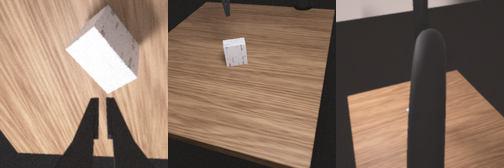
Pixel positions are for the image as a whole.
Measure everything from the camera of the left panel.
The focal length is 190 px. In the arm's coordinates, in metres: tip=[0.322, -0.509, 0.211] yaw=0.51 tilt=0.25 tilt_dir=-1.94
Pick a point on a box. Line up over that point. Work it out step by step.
Box: pixel (106, 50)
Spot straight below the gripper: (124, 21)
Error right in the picture ≈ -0.011 m
Error up in the picture ≈ -0.004 m
Picture right, in the arm's axes = (cos(yaw), sin(yaw)) = (cos(0.51), sin(0.51)) = (0.873, 0.488)
Picture up, in the arm's axes = (-sin(yaw), cos(yaw)) = (-0.488, 0.873)
Move = error right · picture right + error up · picture up = -0.011 · (0.873, 0.488) + (-0.004) · (-0.488, 0.873) = (-0.008, -0.009) m
New position = tip + move = (0.322, -0.509) + (-0.008, -0.009) = (0.314, -0.518) m
Length of the move = √((-0.008)² + (-0.009)²) = 0.012 m
Lined up to begin with (within 0.02 m)? 0.012 < 0.02, so yes
